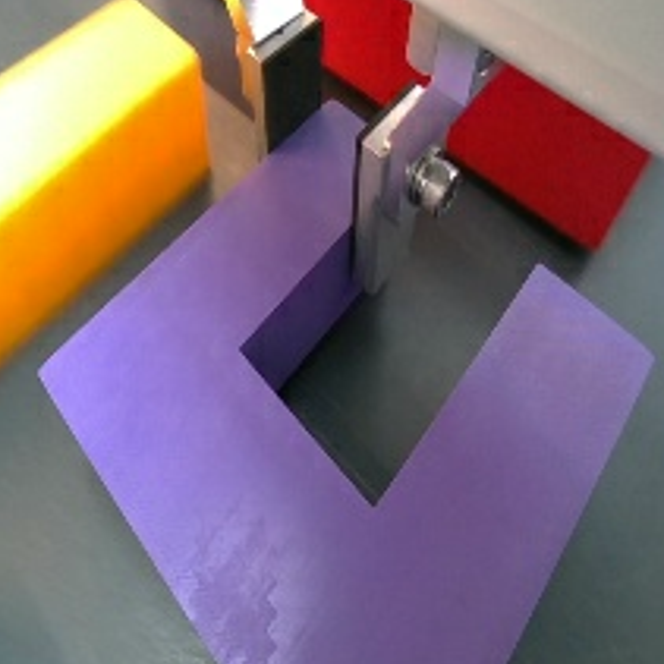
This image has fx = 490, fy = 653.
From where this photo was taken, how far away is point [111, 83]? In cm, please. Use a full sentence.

The estimated depth of point [111, 83] from the camera is 14.6 cm.

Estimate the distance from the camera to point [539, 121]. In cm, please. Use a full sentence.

The image puts point [539, 121] at a depth of 15.6 cm.

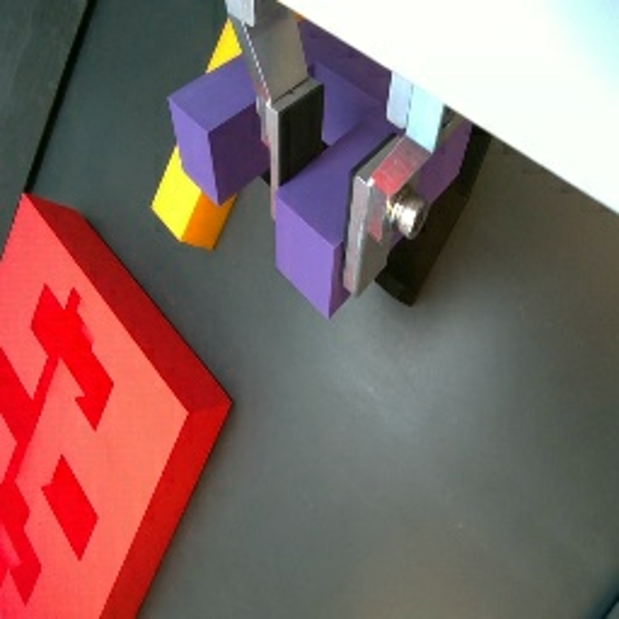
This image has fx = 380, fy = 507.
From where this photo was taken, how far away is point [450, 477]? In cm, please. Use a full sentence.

The estimated depth of point [450, 477] from the camera is 22.5 cm.

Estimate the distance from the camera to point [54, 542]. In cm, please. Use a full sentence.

The image puts point [54, 542] at a depth of 29.2 cm.

